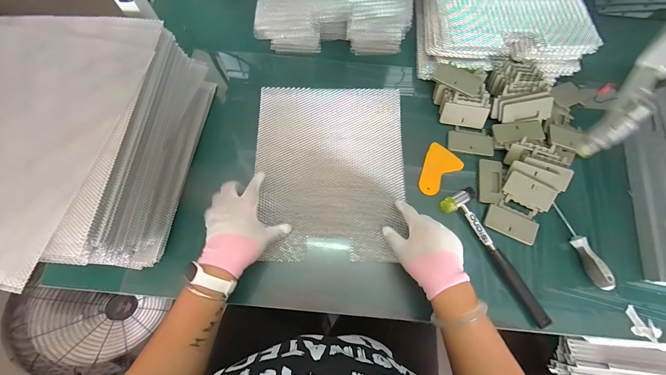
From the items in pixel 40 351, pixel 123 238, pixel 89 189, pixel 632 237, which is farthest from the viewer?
pixel 40 351

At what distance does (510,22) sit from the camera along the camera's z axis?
0.543 metres

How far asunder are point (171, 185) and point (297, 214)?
0.703ft

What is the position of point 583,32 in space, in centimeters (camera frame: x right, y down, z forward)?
(45.9, -28.3, 52.5)

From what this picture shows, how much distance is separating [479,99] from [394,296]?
0.402 metres

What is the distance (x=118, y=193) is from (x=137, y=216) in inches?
2.01

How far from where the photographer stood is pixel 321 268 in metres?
0.562

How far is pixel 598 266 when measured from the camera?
461 millimetres

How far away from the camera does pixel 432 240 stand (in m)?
0.418

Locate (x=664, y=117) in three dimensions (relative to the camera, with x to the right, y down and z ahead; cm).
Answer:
(57.1, -12.0, 49.4)

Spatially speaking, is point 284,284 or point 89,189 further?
point 284,284

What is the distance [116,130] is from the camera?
0.375 metres

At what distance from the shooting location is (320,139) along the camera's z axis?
0.555 m

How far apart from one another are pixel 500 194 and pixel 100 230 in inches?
24.07

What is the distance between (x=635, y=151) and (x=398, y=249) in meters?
0.494

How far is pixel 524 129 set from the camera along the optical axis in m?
0.549

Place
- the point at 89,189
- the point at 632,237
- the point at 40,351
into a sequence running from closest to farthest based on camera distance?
the point at 89,189, the point at 632,237, the point at 40,351

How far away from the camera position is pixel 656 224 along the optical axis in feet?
1.573

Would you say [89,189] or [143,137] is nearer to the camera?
[89,189]

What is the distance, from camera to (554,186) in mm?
529

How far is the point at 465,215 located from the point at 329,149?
271 millimetres

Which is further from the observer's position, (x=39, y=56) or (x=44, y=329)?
(x=44, y=329)

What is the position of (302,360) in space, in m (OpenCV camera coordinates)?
(-0.031, 0.172, 0.286)
